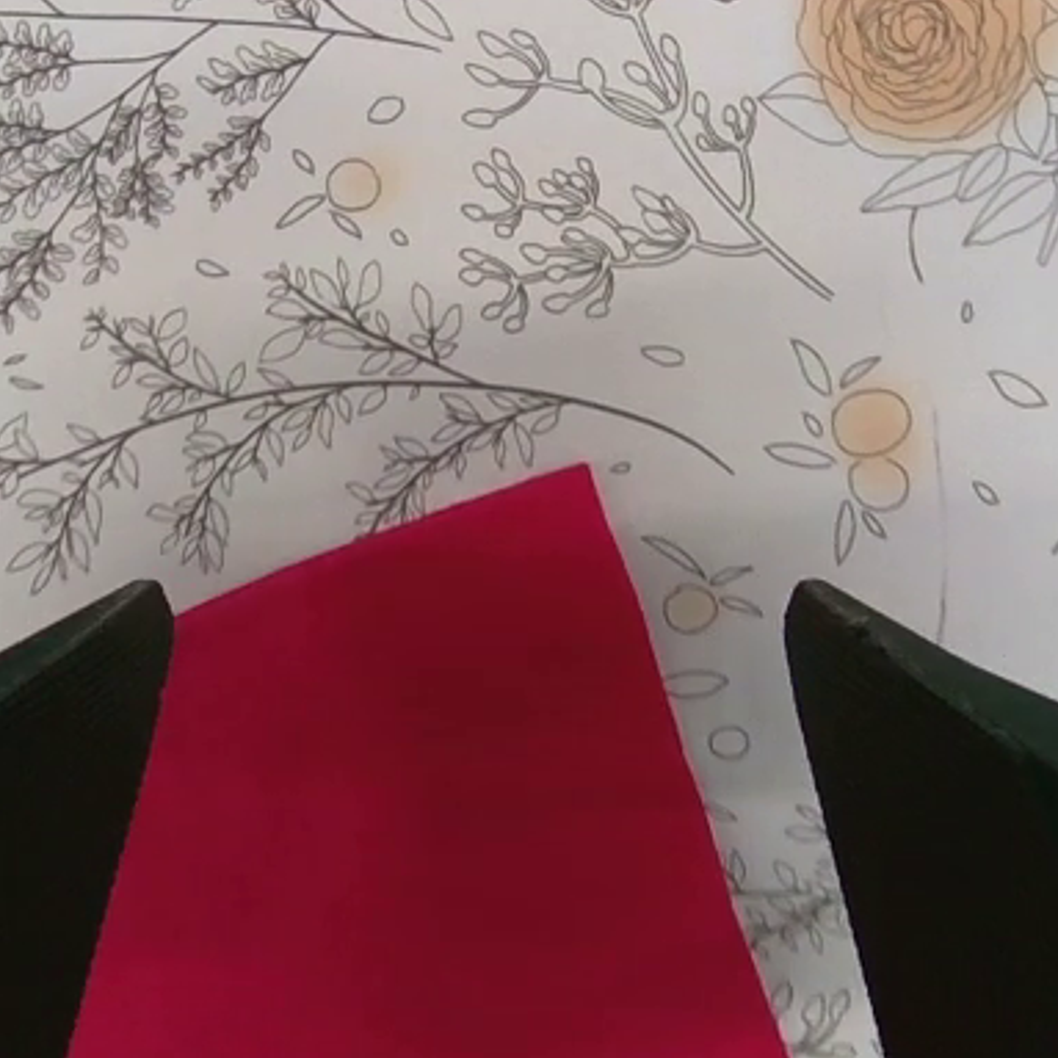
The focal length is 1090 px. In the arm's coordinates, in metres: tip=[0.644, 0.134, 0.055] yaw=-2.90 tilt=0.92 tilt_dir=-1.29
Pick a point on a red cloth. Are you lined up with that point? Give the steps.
Red cloth: at (418, 885)
Going straight down, the gripper lands at: (487, 593)
Error right in the picture ~ -0.012 m
Error up in the picture ~ -0.049 m
Picture right, in the arm's axes = (cos(yaw), sin(yaw)) = (cos(-2.90), sin(-2.90)) = (-0.971, -0.239)
Picture up, in the arm's axes = (-sin(yaw), cos(yaw)) = (0.239, -0.971)
Move = error right * picture right + error up * picture up = -0.012 * (-0.971, -0.239) + (-0.049) * (0.239, -0.971) = (0.000, 0.050) m
New position = tip + move = (0.644, 0.134) + (0.000, 0.050) = (0.644, 0.184) m
Distance to move = sqrt(0.000**2 + 0.050**2) = 0.050 m
Lined up (within 0.02 m)? 0.050 >= 0.02, so no
